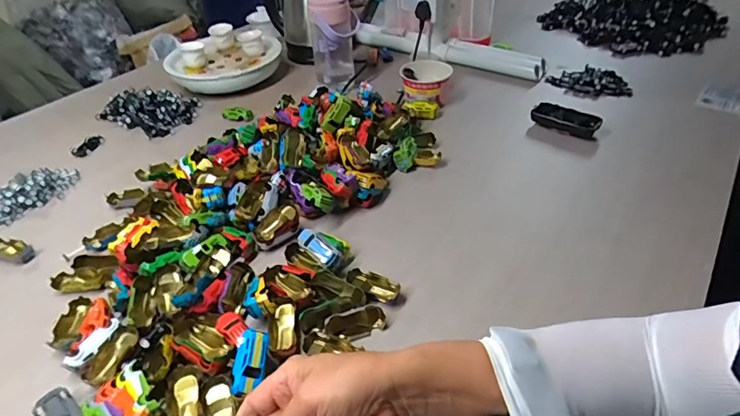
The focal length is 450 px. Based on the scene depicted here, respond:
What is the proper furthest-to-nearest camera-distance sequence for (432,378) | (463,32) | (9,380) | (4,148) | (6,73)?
(6,73), (463,32), (4,148), (9,380), (432,378)

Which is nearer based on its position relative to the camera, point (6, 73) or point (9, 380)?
point (9, 380)

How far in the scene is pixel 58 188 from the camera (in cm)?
73.8

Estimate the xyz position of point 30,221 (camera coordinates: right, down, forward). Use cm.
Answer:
(-50.8, 2.0, 68.2)

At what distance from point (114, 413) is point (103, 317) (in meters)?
0.127

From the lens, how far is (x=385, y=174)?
27.83 inches

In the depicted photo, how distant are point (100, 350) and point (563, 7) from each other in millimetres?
1026

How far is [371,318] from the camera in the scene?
0.503m

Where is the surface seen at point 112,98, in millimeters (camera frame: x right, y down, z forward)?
(-538, -229, 951)

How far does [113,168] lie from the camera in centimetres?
78.7

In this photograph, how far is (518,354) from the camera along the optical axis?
354 mm

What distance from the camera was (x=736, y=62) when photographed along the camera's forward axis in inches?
35.38

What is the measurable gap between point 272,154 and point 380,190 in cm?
18.3

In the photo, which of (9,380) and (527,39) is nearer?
(9,380)

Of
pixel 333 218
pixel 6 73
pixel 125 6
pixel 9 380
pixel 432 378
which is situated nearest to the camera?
pixel 432 378

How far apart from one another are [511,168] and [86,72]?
2.176m

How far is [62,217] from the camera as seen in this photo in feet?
2.254

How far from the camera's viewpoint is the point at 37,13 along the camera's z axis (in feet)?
6.634

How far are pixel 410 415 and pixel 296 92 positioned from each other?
0.763 metres

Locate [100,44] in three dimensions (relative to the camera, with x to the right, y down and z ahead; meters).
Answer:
(-1.240, -0.752, 2.094)

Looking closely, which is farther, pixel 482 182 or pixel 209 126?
pixel 209 126

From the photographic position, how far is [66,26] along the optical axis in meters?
2.039

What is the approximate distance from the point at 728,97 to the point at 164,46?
1.522m
